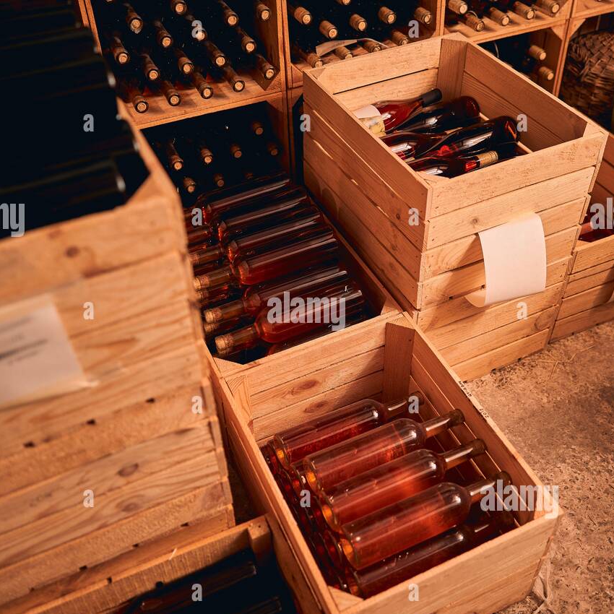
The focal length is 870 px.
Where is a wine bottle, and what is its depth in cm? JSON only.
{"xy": [412, 519], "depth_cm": 139.1}
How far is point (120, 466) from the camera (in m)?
1.186
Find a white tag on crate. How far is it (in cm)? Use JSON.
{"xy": [9, 355], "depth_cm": 98.5}
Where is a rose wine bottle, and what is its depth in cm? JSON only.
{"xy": [425, 556], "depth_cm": 139.6}
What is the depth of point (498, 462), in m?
1.442
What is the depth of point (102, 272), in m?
0.990
